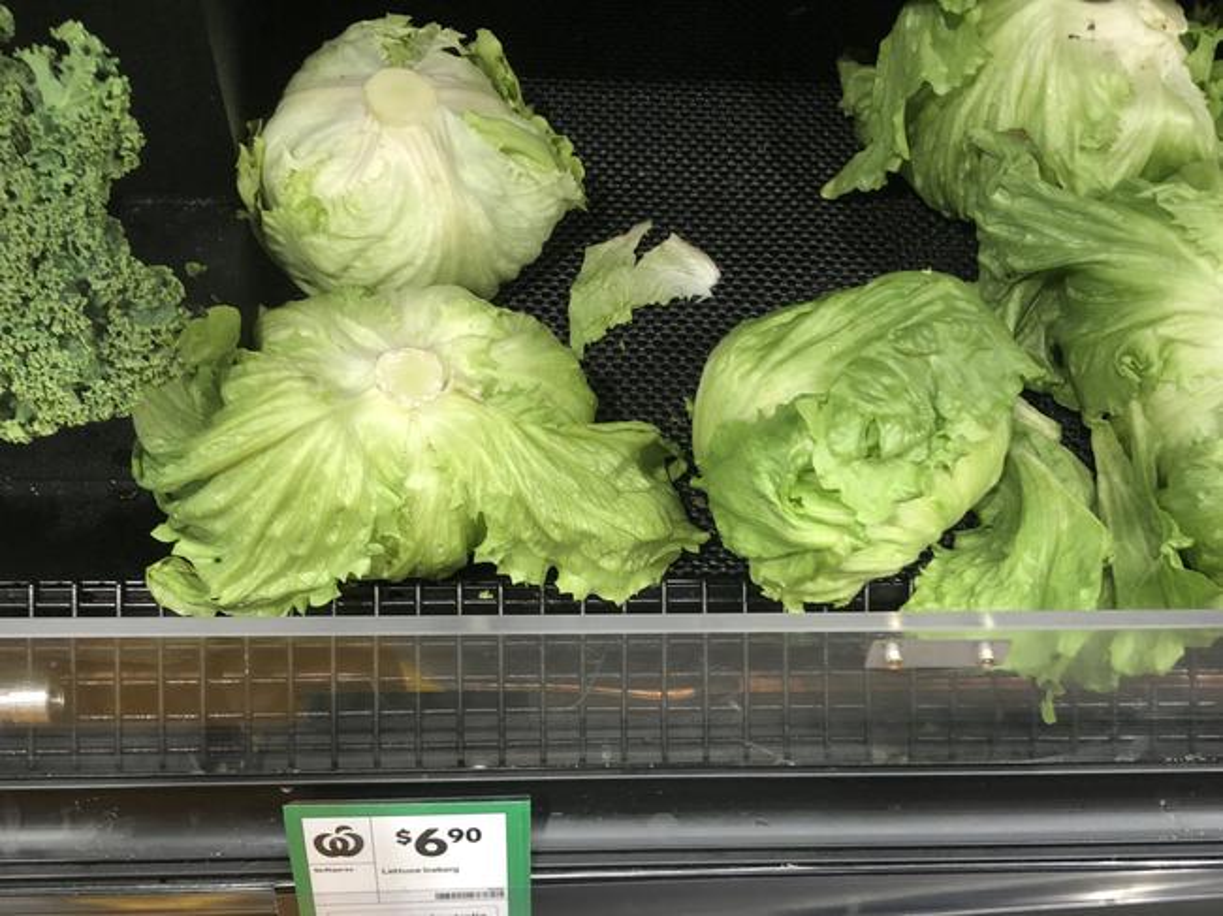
Give me the direct distance from the wilted lettuce leaf at (633, 283) to the green vegetable produce at (394, 456). Answer: 197 millimetres
Determine whether the green vegetable produce at (394, 456) or the wilted lettuce leaf at (633, 283) is larger by longest dimension. Answer: the green vegetable produce
